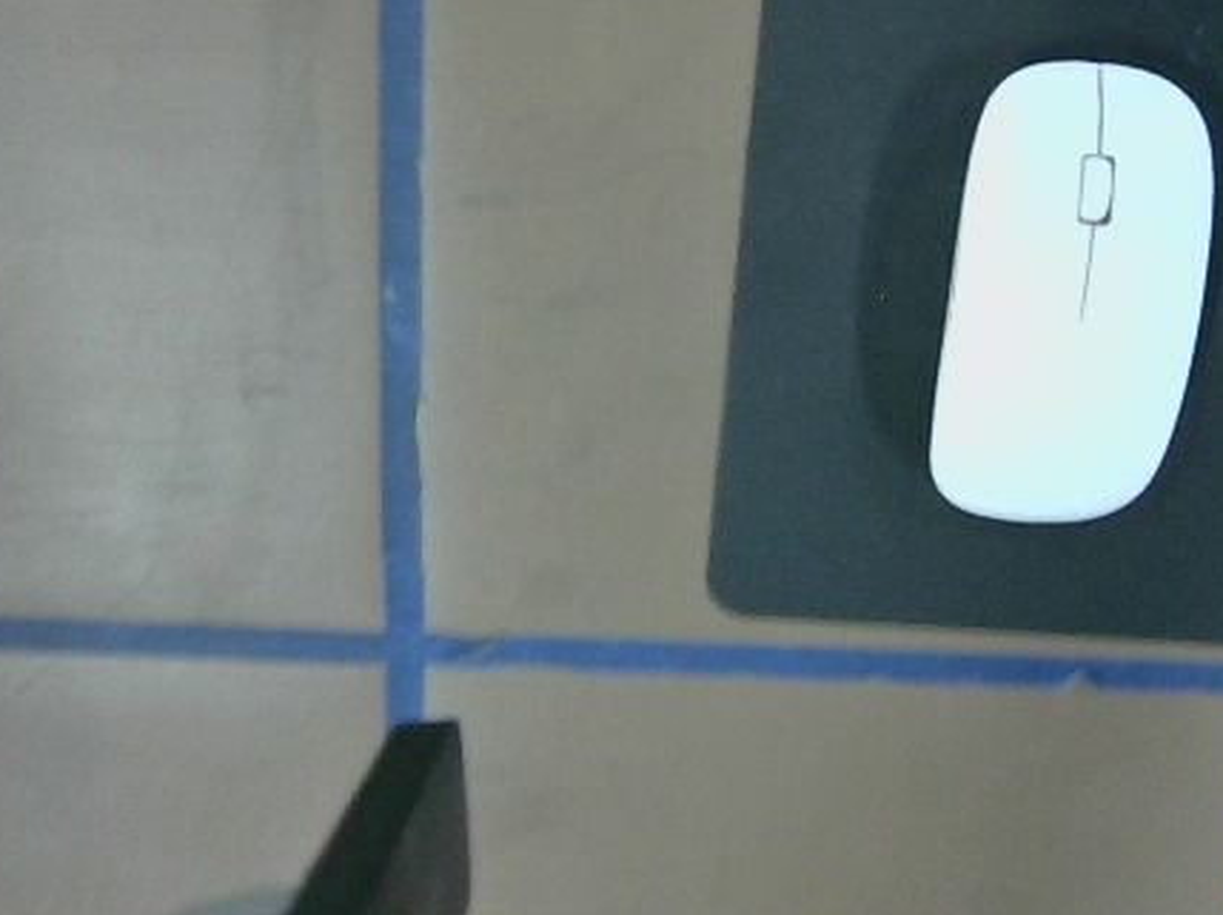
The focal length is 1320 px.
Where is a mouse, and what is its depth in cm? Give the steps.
Position in the image: (1081, 255)
Opposite edges: (1044, 523), (1108, 63)
Apparent size = √((1108 - 1044)² + (523 - 63)²) = 464 px
True size ≈ 11.0 cm
Depth = focal length · true size / apparent size = 1320 · 11.0 / 464 = 31.3 cm
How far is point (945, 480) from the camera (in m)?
0.314
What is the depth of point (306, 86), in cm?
29.5
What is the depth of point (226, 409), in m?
0.314
